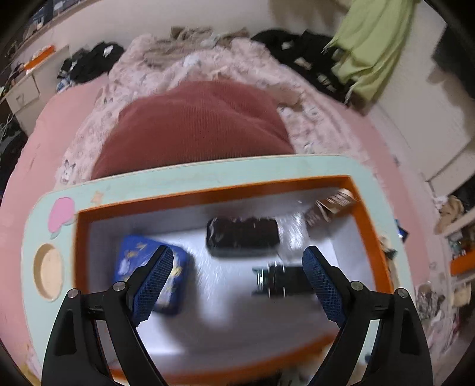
(1) What's the depth of the blue tin in this frame? Answer in inches.
Solution: 5.2
(2) What's the depth of the brown carton in this frame? Answer in inches.
Solution: 5.8
(3) What's the depth of the black case in this frame? Answer in inches.
Solution: 5.9
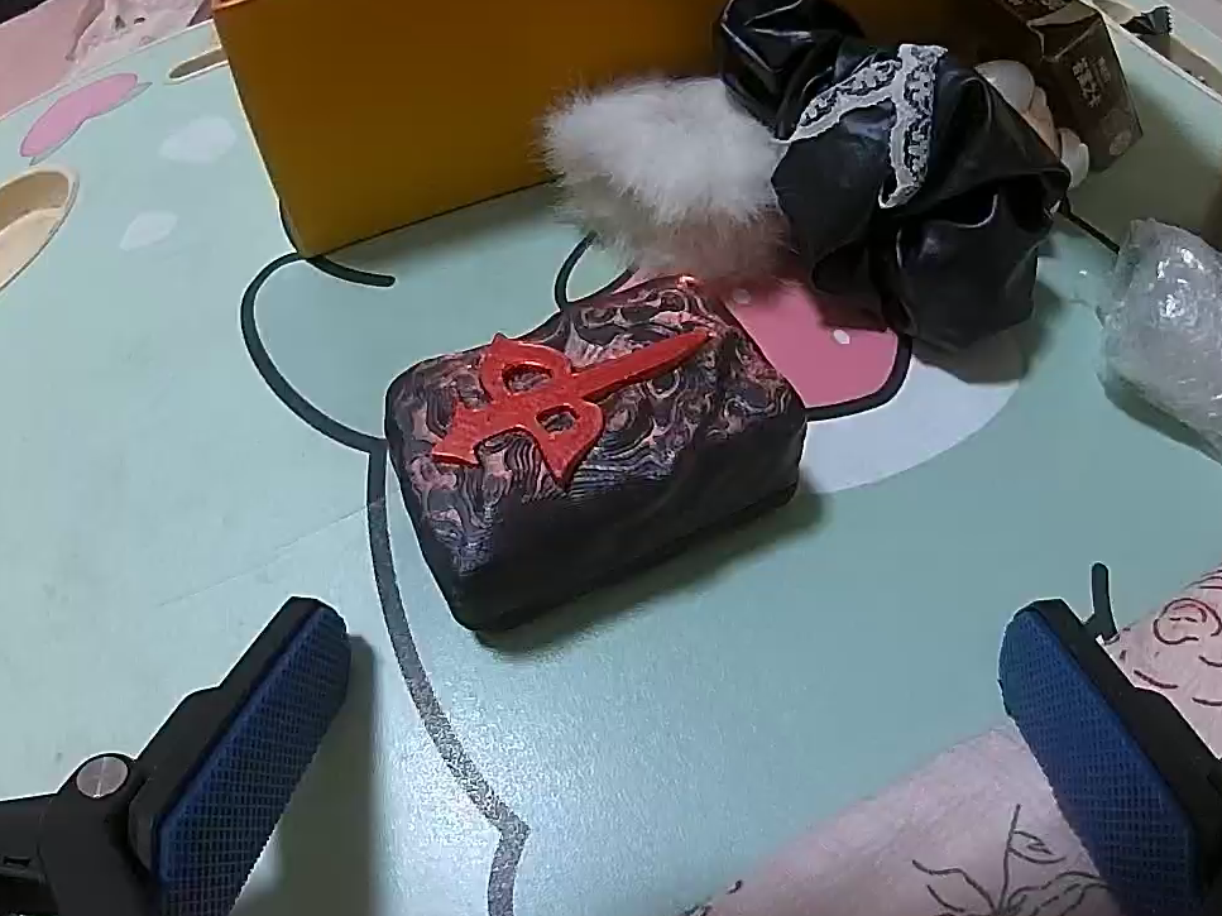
(4) What's the depth of the white fur pom-pom in this frame? Answer in inches.
Solution: 6.4
(5) What's the depth of the dark patterned pouch in this frame? Answer in inches.
Solution: 4.5
(6) What's the depth of the orange box in this frame? Answer in inches.
Solution: 6.2
